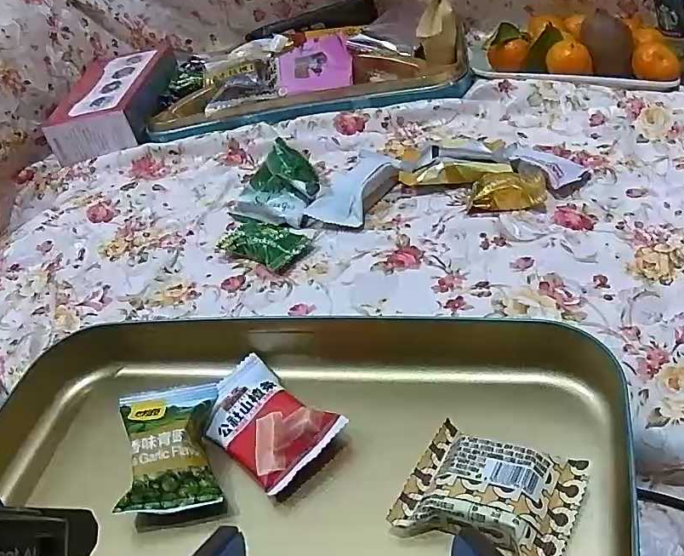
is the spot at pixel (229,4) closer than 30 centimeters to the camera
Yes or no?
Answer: no
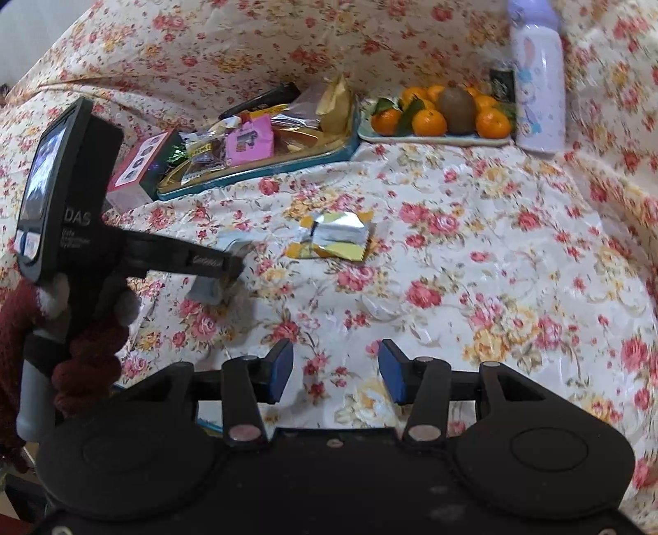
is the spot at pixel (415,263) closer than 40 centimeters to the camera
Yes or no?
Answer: yes
